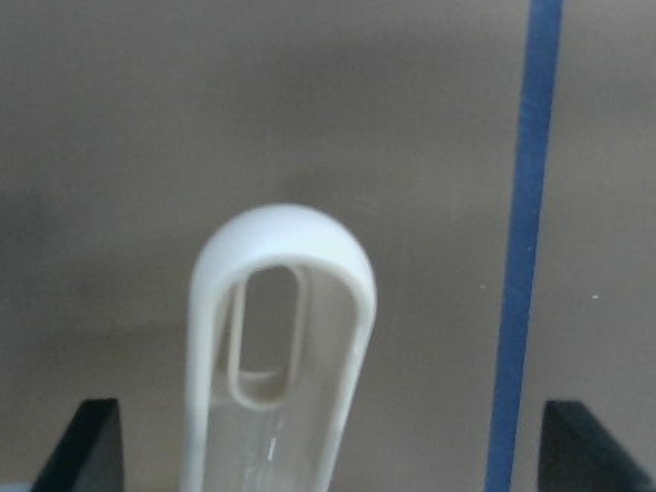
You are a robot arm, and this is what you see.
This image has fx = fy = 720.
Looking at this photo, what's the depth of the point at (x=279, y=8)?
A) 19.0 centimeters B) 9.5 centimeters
A
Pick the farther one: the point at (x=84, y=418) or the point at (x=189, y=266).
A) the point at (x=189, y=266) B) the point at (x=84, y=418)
A
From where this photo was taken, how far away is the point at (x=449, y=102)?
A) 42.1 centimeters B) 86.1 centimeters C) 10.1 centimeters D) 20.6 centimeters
D
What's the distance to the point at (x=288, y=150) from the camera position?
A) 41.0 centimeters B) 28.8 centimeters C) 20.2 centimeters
C
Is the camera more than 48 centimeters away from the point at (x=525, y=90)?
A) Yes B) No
B
